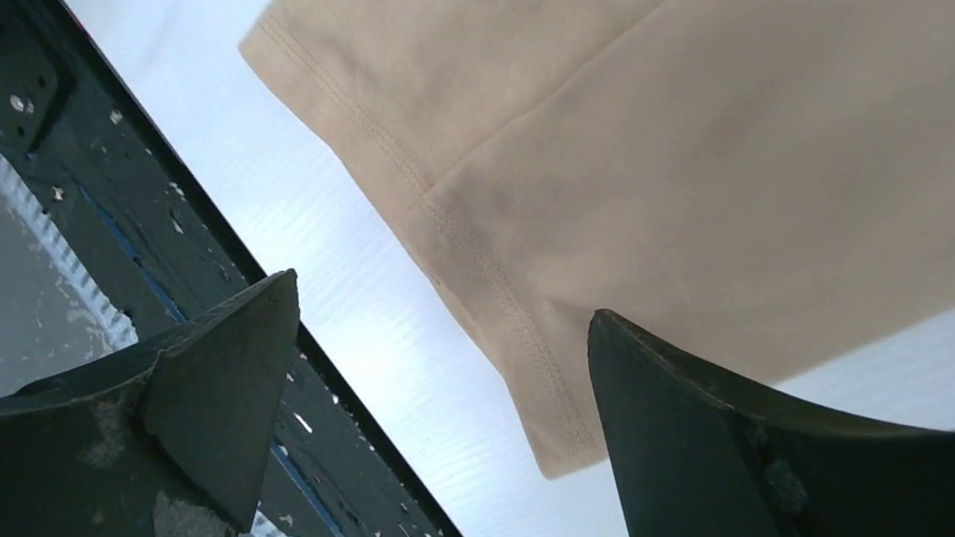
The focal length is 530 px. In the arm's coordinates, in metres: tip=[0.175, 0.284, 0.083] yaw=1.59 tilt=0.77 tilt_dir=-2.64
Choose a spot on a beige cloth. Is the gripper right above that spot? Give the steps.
Beige cloth: pixel (646, 140)
Going straight down, the gripper lands at: (510, 265)
Gap right in the picture ≈ 0.048 m
Gap up in the picture ≈ 0.050 m
Picture right, in the arm's axes = (cos(yaw), sin(yaw)) = (cos(1.59), sin(1.59)) = (-0.019, 1.000)
Picture up, in the arm's axes = (-sin(yaw), cos(yaw)) = (-1.000, -0.019)
Move = gap right * picture right + gap up * picture up = 0.048 * (-0.019, 1.000) + 0.050 * (-1.000, -0.019) = (-0.051, 0.047) m
Target = tip + move = (0.175, 0.284) + (-0.051, 0.047) = (0.124, 0.331) m
Length of the move = sqrt((-0.051)^2 + 0.047^2) = 0.069 m
Lined up (within 0.02 m)? 0.069 >= 0.02, so no
